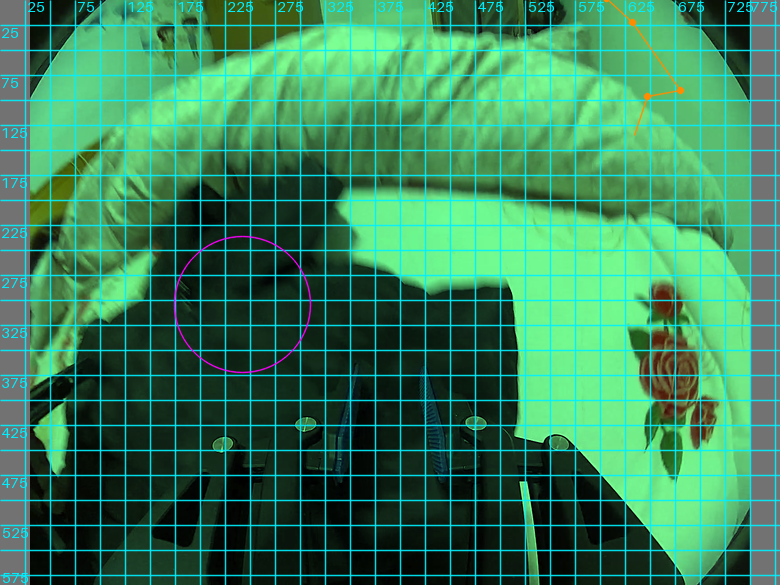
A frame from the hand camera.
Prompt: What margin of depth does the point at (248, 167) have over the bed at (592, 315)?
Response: 179 mm

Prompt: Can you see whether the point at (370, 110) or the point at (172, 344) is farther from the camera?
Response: The point at (370, 110)

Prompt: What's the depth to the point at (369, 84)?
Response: 295 mm

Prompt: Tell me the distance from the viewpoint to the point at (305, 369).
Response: 159 mm

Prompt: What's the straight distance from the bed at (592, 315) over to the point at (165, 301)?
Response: 425 mm

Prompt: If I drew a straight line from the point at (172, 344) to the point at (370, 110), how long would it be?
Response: 357 mm

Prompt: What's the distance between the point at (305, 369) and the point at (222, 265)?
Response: 149 mm

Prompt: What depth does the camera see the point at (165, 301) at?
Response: 229 mm

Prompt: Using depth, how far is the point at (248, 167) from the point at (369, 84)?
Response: 233 mm

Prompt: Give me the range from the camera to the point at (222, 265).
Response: 229 mm

